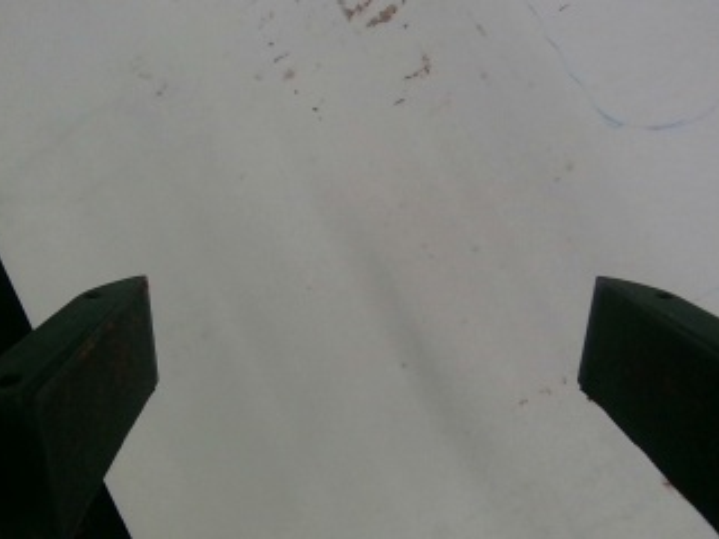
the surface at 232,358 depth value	242 mm
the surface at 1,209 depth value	252 mm
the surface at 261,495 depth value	239 mm
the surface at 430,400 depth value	237 mm
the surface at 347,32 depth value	245 mm
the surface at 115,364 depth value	77 mm
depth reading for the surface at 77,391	65 mm
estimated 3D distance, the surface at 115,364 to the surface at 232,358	170 mm
